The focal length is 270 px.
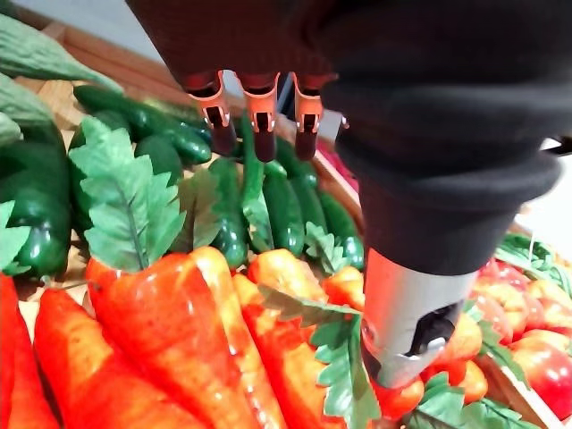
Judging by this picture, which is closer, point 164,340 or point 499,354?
point 164,340

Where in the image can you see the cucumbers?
(268, 202)

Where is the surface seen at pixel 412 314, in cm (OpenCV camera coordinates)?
(3.4, 2.6, 7.7)

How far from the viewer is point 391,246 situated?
0.071 meters

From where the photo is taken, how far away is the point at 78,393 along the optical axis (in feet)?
0.375

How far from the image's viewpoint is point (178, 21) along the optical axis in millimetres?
70

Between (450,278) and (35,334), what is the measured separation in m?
0.186

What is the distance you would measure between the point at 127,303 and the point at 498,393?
293 mm

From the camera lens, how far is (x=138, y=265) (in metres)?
0.145

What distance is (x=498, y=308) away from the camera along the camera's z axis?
0.288 m

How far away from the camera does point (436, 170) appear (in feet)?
0.180

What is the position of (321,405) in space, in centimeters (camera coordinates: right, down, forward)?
(1.5, 9.9, 14.6)

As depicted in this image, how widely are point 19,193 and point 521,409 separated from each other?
1.338 ft

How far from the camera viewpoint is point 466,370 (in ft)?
0.732

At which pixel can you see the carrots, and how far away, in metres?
(170, 340), 0.126 metres

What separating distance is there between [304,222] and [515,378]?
238 mm

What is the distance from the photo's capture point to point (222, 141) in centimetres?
15.2

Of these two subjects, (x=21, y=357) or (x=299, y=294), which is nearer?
(x=21, y=357)

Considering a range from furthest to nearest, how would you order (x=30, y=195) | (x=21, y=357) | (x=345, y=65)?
(x=30, y=195) → (x=21, y=357) → (x=345, y=65)
